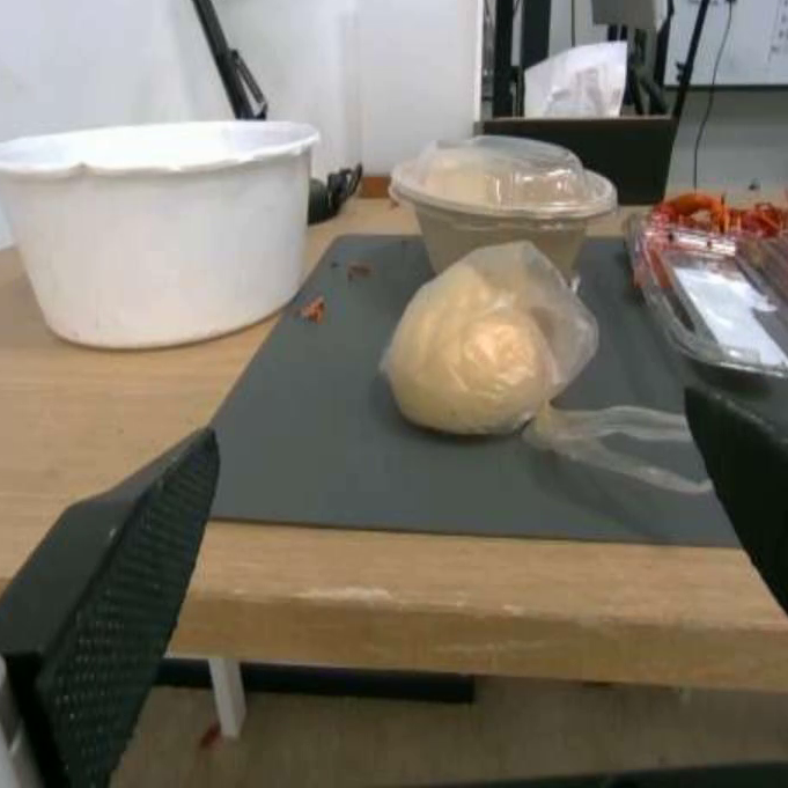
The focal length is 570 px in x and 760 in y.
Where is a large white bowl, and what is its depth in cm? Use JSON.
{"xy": [154, 228], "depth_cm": 33.1}
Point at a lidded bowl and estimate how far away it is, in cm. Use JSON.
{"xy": [501, 203], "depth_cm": 35.2}
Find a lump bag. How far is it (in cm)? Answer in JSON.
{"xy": [477, 354], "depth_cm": 25.1}
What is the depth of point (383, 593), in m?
0.197
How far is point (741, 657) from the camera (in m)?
0.181
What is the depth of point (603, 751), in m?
0.993
